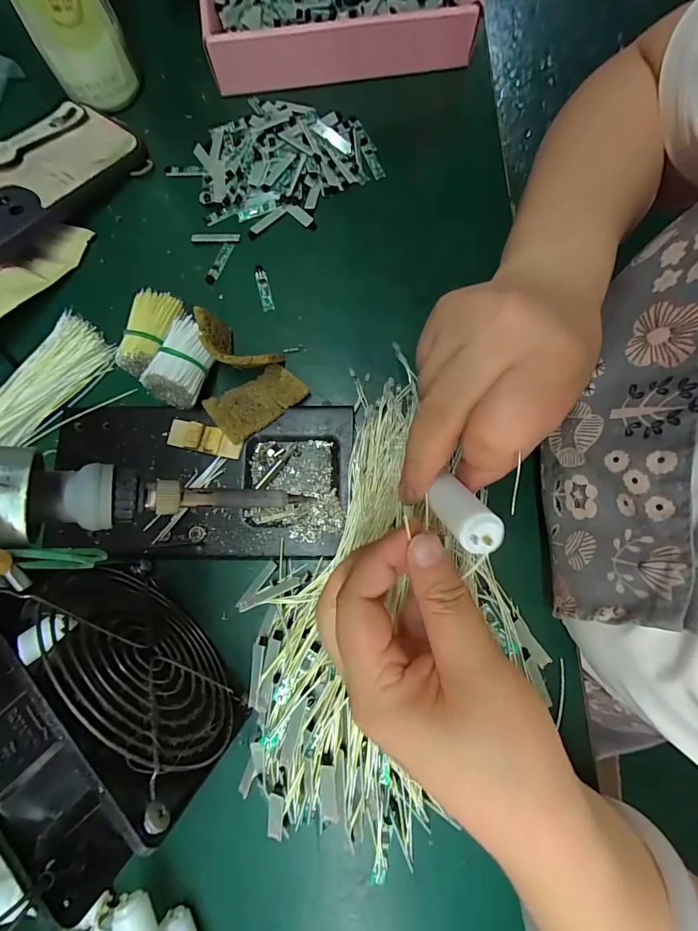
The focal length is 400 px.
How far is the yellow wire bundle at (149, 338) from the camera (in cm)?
28.4
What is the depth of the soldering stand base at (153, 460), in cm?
26.8
